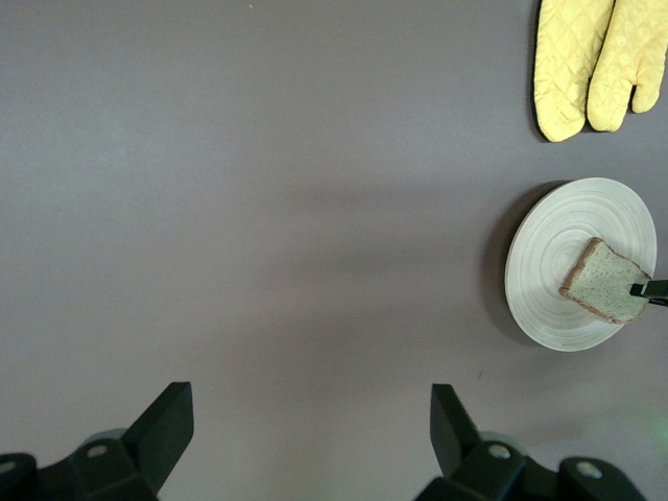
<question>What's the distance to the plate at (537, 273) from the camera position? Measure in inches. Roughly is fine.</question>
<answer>about 27 inches</answer>
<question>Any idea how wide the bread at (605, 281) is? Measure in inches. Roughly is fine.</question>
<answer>about 4 inches</answer>
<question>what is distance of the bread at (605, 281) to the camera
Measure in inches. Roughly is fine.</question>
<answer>about 28 inches</answer>
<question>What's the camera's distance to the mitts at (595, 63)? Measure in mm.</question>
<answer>about 639 millimetres</answer>
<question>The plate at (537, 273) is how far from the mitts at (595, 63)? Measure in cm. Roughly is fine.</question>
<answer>about 35 centimetres</answer>
